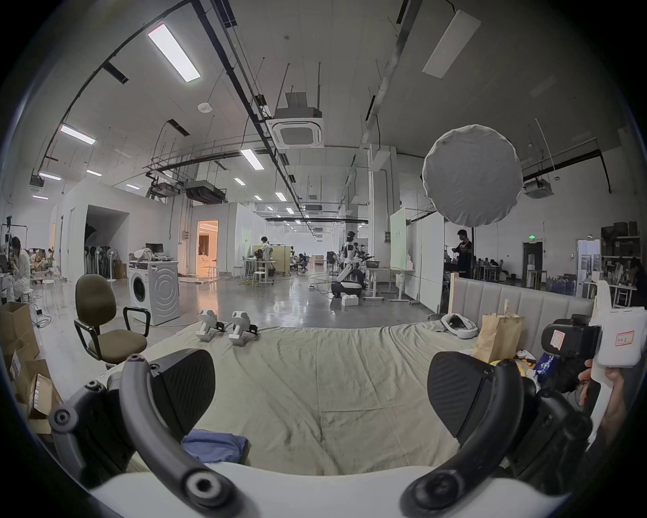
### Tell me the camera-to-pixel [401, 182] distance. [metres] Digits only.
6.47

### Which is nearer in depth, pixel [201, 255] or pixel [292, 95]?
pixel [292, 95]

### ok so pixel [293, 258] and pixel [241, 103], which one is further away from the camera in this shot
pixel [293, 258]

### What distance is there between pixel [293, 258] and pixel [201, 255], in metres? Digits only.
3.76

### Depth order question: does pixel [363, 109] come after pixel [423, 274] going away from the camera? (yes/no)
yes

